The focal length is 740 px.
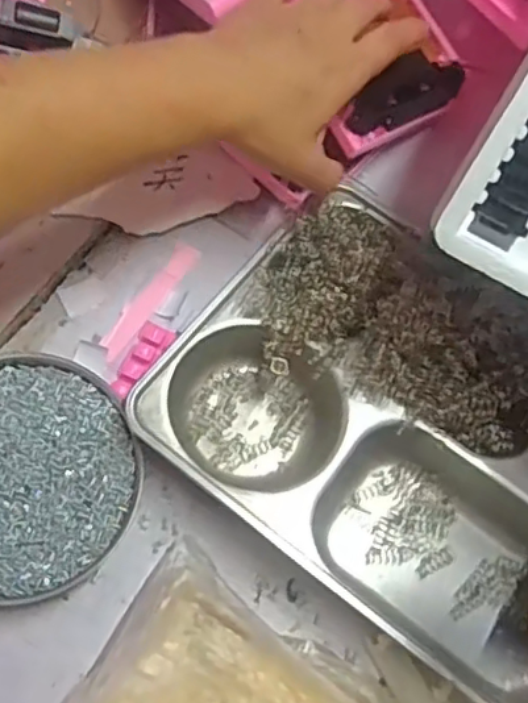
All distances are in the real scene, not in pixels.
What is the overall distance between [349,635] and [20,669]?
0.578 ft

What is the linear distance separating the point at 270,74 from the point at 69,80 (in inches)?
4.67

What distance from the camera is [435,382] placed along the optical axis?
43.4 centimetres

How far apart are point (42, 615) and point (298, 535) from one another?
14.3 centimetres

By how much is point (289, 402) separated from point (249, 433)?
31 mm

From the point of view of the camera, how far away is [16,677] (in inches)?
14.90

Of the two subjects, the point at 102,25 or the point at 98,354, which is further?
the point at 102,25

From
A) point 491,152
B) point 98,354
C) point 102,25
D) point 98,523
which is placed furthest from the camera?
point 102,25

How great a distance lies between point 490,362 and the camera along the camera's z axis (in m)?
0.449

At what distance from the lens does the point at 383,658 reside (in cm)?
40.8

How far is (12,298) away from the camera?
1.489 feet

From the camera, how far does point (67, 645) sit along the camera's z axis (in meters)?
0.386

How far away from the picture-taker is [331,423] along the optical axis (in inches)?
16.87

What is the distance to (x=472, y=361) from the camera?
1.443 ft

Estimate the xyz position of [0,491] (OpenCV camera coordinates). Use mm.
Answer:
(-146, 78, 403)

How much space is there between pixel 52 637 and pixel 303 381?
19.6 cm

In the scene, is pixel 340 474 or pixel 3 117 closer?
pixel 3 117

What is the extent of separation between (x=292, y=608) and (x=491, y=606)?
0.365ft

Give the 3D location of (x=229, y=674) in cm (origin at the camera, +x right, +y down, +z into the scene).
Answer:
(-1.7, 16.0, 37.0)

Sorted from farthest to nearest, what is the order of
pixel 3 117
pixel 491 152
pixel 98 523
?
pixel 98 523
pixel 491 152
pixel 3 117

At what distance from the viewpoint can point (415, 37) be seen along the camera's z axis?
1.449ft

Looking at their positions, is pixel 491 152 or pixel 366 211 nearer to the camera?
pixel 491 152

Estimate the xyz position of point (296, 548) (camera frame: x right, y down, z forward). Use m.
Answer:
(0.017, 0.106, 0.404)
